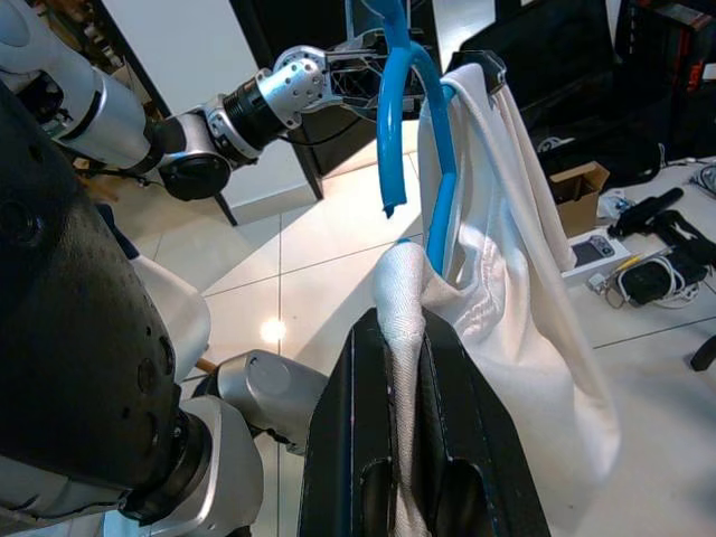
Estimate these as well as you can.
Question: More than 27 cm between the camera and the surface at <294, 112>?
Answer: yes

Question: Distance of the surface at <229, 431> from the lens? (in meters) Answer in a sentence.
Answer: Looking through the camera, the surface at <229, 431> is about 0.388 m away.

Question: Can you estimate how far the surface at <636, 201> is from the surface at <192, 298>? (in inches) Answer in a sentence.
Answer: The segment joining the surface at <192, 298> and the surface at <636, 201> has a length of 45.4 in.

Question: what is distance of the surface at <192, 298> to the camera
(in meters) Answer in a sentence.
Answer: In this image, the depth of the surface at <192, 298> is roughly 0.969 m.

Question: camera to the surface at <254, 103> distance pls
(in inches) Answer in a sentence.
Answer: The surface at <254, 103> is at a depth of 16.5 in.

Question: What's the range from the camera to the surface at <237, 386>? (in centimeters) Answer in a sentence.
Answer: Along the camera's viewing axis, the surface at <237, 386> is 45.5 cm out.

